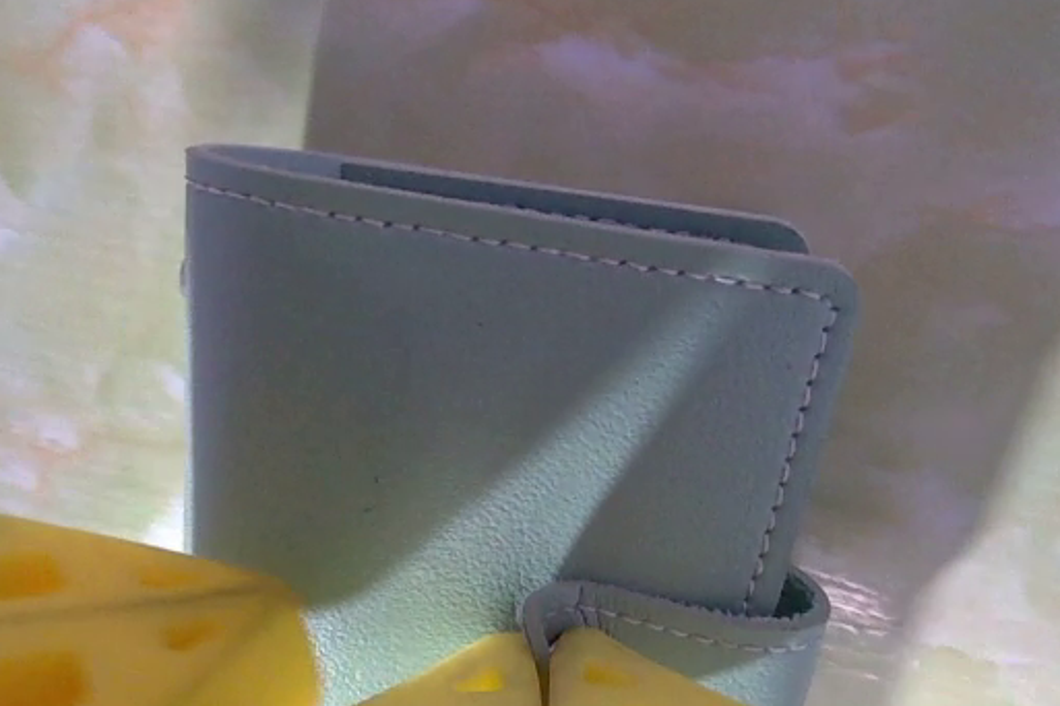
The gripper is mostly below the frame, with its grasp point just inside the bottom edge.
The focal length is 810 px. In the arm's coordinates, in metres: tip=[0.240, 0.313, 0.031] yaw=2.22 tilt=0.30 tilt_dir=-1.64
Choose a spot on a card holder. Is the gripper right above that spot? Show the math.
Card holder: at (492, 403)
Spot straight below the gripper: (576, 587)
Gap right in the image: about -0.005 m
Gap up in the image: about 0.033 m
Image right, in the arm's axes = (cos(yaw), sin(yaw)) = (cos(2.22), sin(2.22)) = (-0.605, 0.797)
Image up, in the arm's axes = (-sin(yaw), cos(yaw)) = (-0.797, -0.605)
Move = gap right * image right + gap up * image up = -0.005 * (-0.605, 0.797) + 0.033 * (-0.797, -0.605) = (-0.023, -0.024) m
New position = tip + move = (0.240, 0.313) + (-0.023, -0.024) = (0.217, 0.289) m
Distance to move = sqrt((-0.023)^2 + (-0.024)^2) = 0.033 m
Lined up (within 0.02 m)? 0.033 >= 0.02, so no
